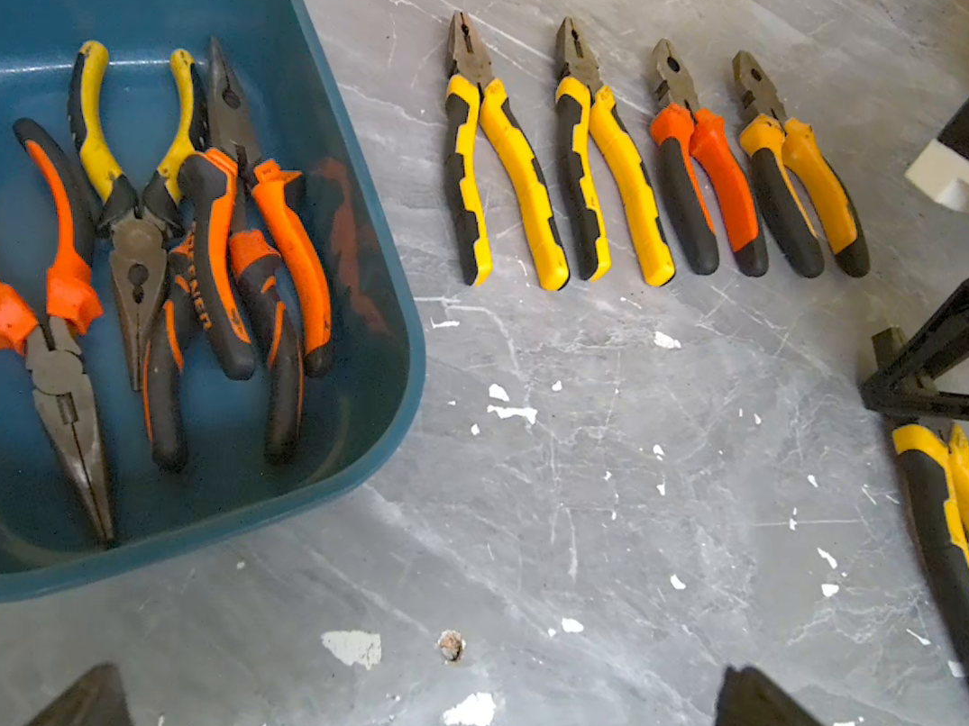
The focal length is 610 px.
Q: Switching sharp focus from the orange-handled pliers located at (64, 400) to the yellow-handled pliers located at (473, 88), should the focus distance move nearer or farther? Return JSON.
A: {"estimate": "farther"}
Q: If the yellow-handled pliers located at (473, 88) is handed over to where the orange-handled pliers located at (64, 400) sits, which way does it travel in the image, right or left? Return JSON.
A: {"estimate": "left"}
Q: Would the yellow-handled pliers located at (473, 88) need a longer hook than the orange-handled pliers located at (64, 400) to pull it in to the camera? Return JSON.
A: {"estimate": "yes"}
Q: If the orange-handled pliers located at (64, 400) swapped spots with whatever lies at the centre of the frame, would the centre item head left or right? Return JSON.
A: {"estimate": "left"}
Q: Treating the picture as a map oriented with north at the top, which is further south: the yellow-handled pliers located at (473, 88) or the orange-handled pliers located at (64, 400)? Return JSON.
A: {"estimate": "the orange-handled pliers"}
